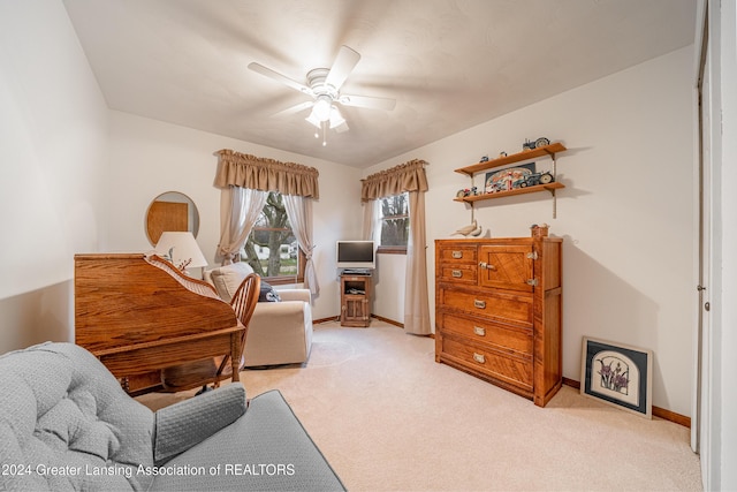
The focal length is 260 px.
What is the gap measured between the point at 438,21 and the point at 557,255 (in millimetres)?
1989

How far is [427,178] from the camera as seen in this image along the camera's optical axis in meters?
3.49

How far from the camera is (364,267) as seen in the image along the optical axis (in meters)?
4.03

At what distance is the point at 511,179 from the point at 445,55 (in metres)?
1.31

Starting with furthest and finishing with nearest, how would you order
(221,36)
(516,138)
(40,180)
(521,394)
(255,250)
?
(255,250) > (516,138) > (521,394) > (221,36) > (40,180)

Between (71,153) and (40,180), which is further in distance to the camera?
(71,153)

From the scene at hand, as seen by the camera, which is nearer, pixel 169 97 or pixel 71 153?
pixel 71 153

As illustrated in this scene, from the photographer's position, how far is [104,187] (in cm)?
251

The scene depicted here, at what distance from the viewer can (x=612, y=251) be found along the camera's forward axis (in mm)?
2070

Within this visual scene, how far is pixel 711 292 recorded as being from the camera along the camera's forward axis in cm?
108

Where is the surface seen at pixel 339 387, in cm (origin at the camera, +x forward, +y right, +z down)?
(222, -25, 120)

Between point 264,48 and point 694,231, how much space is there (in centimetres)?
296

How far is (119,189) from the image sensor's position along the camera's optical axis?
2.67m

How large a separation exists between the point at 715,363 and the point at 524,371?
1.29 m

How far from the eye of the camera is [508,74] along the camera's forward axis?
6.72 ft

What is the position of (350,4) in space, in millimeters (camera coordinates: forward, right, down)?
(1448, -99, -1335)

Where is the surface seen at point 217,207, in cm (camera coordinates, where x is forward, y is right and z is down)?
(322, -186, -47)

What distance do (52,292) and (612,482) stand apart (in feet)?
10.6

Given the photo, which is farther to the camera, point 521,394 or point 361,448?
point 521,394

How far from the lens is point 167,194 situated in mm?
2912

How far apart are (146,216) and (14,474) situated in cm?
293

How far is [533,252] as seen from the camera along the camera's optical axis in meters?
2.02

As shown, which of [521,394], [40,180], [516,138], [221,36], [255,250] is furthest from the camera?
[255,250]
